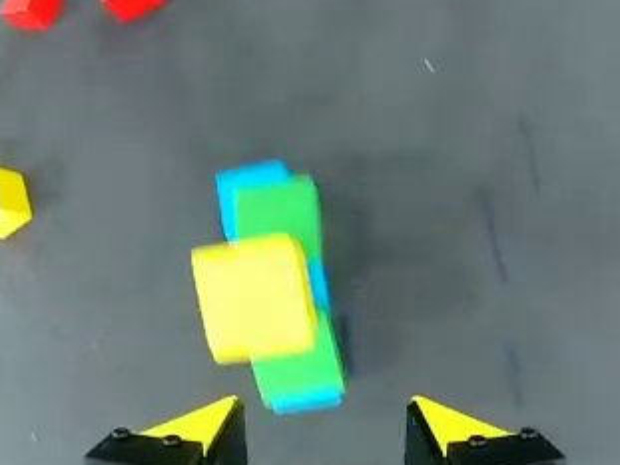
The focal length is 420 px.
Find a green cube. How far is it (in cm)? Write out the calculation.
Pixel: (280, 206)
Edges: (236, 217), (319, 217)
Size in pixels = 319 - 236 = 83 px
Physical size ~ 3.0 cm
Distance = focal length * physical size / size in pixels = 420 * 3.0 / 83 = 15.2 cm
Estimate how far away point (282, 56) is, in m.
0.208
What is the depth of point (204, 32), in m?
0.209
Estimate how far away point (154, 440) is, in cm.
7.8
